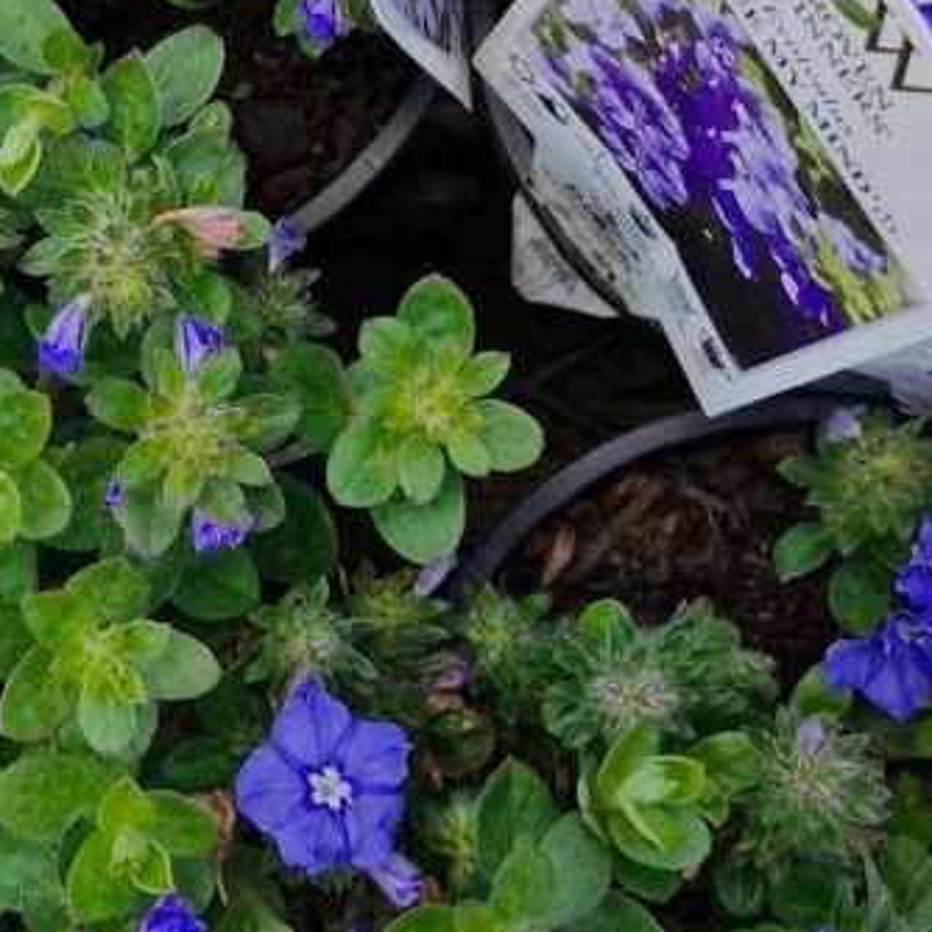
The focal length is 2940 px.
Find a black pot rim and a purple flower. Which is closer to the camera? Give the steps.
Black pot rim: pixel (632, 456), depth ~ 47.0 cm
Purple flower: pixel (325, 782), depth ~ 40.0 cm
Compare the depths: 40.0 < 47.0
Closer to the camera: purple flower
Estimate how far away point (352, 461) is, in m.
0.424
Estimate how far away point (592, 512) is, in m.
0.479
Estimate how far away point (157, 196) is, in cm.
42.3
